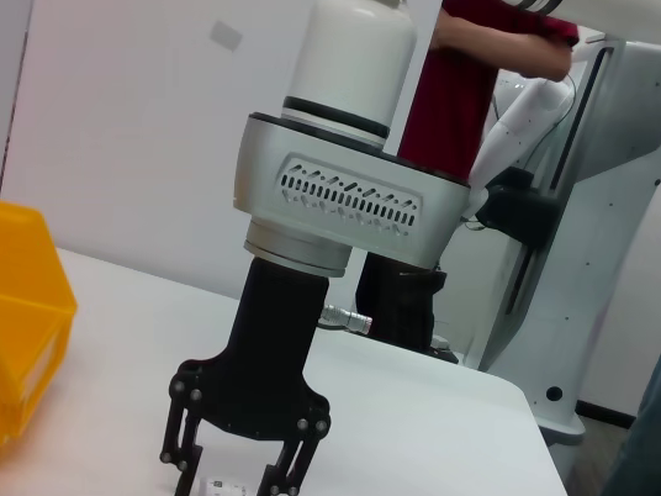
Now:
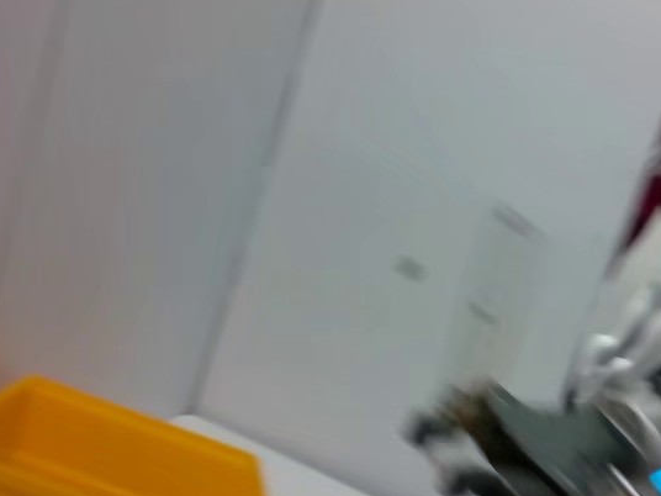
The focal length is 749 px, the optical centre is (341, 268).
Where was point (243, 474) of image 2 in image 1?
[31, 234]
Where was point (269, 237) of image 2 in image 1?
[55, 11]
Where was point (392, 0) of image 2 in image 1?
out of view
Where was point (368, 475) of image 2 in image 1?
[205, 271]
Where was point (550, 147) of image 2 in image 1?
out of view
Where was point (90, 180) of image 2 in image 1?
out of view
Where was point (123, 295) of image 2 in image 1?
out of view
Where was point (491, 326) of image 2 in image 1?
hidden
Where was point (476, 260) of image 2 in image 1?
[297, 21]
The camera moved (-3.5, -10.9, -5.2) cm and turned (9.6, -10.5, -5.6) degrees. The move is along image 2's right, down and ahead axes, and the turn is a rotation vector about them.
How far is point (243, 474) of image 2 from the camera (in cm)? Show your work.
Match in image 1: (31, 234)
Lens distortion: small
Without the rotation = (31, 234) rotated by (-9.6, 10.5, 5.6) degrees = (180, 336)
Disparity in y = 336 - 474 = -138 px
Pixels from centre = 336 - 268 = 68 px
Depth = (focal length * move down - pixels from centre * move ahead) / disparity = (749 * (-10.9) - 68 * (-5.2)) / (-138) = (-8164.1 - (-353.6)) / (-138) = -7810.5 / (-138) = 56.6 cm
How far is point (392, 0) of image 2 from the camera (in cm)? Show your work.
Match in image 1: out of view, so can't triangulate
Depth by eye ≈ 86.4 cm
